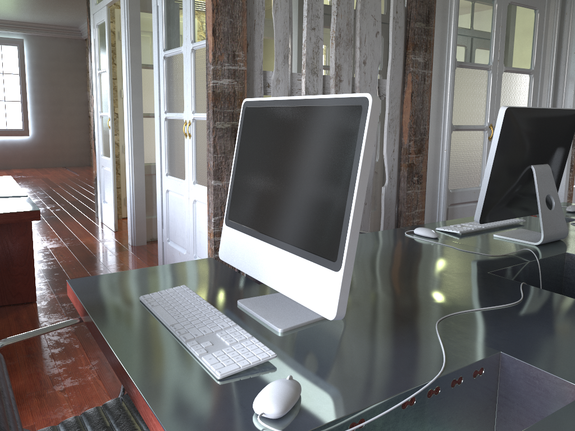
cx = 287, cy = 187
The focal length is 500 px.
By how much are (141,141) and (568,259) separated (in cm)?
357

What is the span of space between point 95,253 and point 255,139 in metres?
3.46

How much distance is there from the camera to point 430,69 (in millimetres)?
3010

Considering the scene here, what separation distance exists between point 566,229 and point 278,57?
1.48 meters

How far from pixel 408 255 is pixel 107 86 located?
13.5ft

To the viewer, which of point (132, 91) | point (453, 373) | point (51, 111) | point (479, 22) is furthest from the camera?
point (51, 111)

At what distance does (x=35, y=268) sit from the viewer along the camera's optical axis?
3.79 m

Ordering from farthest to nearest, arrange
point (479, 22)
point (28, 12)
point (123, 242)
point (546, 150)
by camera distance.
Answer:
point (28, 12) > point (123, 242) > point (479, 22) > point (546, 150)

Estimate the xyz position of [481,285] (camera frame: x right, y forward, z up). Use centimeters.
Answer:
(52, 132, -26)

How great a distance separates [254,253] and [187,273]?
1.09ft

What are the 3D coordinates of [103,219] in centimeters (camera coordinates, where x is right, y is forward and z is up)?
(-199, 536, -34)

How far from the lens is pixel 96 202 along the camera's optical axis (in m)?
5.65

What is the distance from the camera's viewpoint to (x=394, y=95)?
293 cm

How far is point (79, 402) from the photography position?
6.69 feet

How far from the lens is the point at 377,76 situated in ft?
9.31

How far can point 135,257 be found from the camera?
13.5 feet

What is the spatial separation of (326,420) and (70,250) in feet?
13.3

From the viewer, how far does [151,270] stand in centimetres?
142

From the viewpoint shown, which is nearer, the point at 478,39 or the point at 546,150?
the point at 546,150

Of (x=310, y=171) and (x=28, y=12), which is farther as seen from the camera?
(x=28, y=12)

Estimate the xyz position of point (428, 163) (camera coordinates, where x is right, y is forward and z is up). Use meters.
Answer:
(0.88, 3.11, 0.15)

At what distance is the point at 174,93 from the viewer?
341 cm

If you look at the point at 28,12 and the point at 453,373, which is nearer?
the point at 453,373
